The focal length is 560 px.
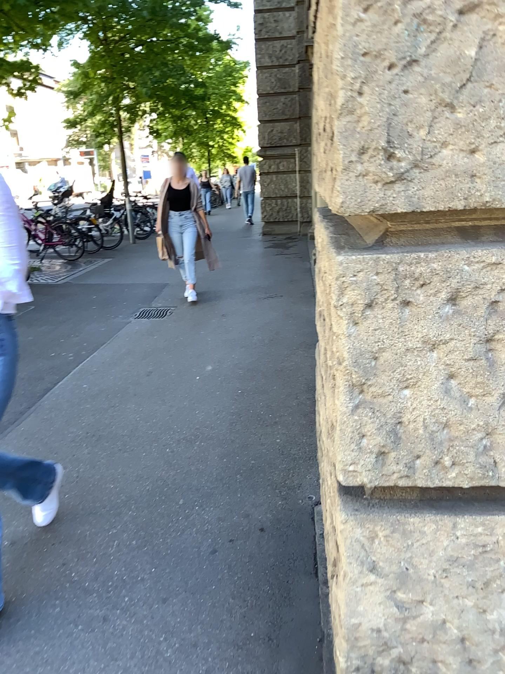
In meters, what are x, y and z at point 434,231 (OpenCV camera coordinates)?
(0.32, -0.18, 1.01)

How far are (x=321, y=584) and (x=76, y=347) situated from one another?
11.4 ft

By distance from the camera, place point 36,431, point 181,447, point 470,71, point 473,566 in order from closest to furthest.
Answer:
point 470,71, point 473,566, point 181,447, point 36,431

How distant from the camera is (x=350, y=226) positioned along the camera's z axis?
3.68 feet

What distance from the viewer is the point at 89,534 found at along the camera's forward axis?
2279 mm

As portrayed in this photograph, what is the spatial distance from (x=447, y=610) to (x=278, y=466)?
1632 millimetres

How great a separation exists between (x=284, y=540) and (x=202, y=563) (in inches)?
13.1

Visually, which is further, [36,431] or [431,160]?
[36,431]

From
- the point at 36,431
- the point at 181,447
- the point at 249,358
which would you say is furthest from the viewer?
the point at 249,358

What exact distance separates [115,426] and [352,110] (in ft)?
8.95

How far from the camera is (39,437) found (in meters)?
3.18

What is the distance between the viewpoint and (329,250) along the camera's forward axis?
44.4 inches

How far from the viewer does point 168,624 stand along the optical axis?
5.96ft

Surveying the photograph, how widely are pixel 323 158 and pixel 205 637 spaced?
57.6 inches

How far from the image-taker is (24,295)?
5.45 feet

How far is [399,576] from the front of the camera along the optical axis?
1.12 meters

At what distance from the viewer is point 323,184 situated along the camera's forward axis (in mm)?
1230

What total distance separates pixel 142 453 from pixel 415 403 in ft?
7.16

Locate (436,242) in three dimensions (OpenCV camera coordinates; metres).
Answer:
(0.32, -0.16, 0.99)

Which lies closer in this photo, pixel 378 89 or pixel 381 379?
pixel 378 89

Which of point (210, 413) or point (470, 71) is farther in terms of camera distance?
point (210, 413)

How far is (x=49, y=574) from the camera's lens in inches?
81.1

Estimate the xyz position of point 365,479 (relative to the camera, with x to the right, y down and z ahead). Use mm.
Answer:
(210, 270, 1058)
